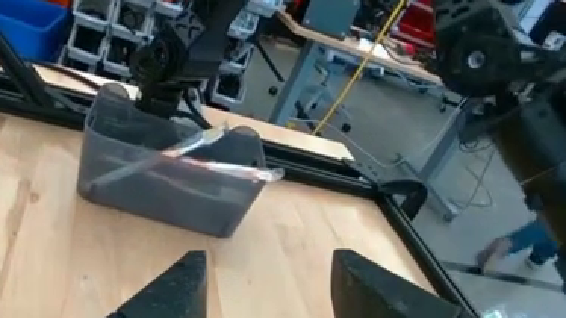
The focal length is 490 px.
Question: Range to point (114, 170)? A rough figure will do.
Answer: 48cm

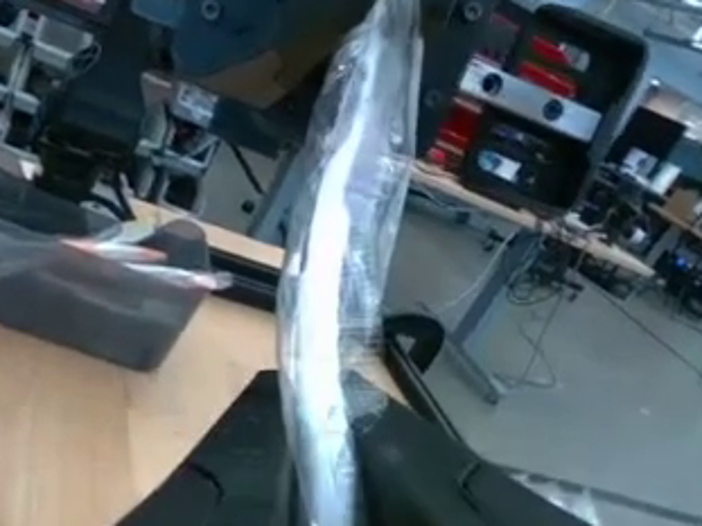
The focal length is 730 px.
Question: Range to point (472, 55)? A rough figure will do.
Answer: 21cm

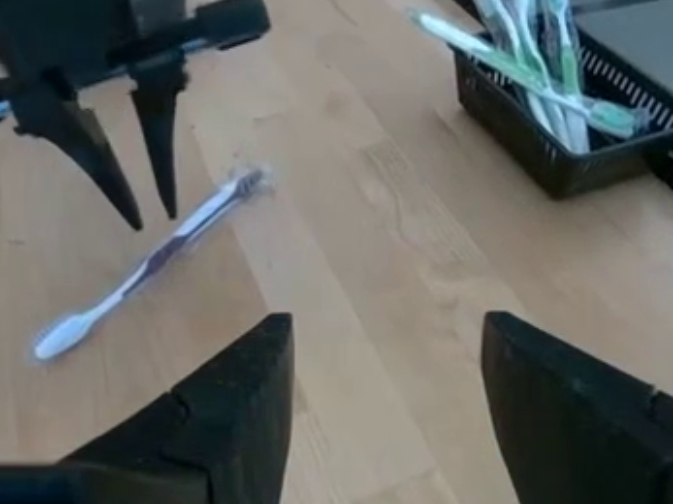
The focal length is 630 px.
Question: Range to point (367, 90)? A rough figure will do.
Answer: 52cm

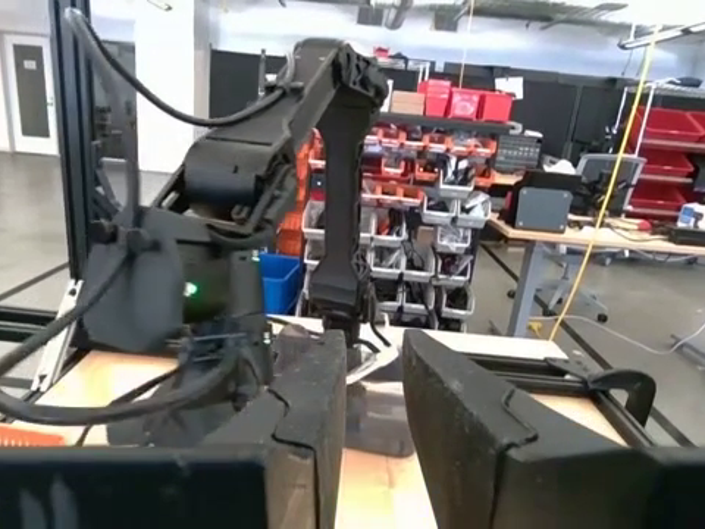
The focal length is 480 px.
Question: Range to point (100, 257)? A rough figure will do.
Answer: 25cm

